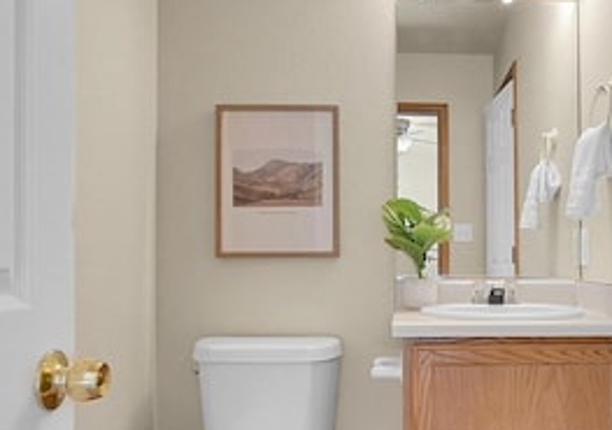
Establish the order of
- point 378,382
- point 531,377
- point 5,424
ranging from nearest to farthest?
1. point 5,424
2. point 531,377
3. point 378,382

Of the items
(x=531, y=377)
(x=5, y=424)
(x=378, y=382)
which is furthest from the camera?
(x=378, y=382)

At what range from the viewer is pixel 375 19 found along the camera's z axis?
262 cm

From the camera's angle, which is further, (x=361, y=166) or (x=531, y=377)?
(x=361, y=166)

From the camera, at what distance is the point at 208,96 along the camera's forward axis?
2.67 m

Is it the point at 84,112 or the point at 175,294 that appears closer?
the point at 84,112

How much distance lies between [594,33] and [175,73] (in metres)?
1.43

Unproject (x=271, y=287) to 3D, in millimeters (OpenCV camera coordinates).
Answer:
(-110, 259, 2586)

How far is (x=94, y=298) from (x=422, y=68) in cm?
134

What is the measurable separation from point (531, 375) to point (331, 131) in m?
1.17

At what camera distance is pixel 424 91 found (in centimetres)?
259

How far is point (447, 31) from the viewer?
259 cm

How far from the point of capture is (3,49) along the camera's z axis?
76cm

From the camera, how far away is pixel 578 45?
251 cm

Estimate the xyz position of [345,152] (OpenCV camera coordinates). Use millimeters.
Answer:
(153, -217, 2609)

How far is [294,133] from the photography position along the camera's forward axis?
2.62 metres

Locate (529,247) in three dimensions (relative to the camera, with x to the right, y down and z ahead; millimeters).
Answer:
(787, 114, 2457)

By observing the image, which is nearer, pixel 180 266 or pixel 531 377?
pixel 531 377

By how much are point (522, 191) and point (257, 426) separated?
1202mm

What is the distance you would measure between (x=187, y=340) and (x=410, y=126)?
3.57 feet

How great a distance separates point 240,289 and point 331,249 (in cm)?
35

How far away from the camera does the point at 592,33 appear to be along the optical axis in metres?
2.34

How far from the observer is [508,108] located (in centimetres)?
253
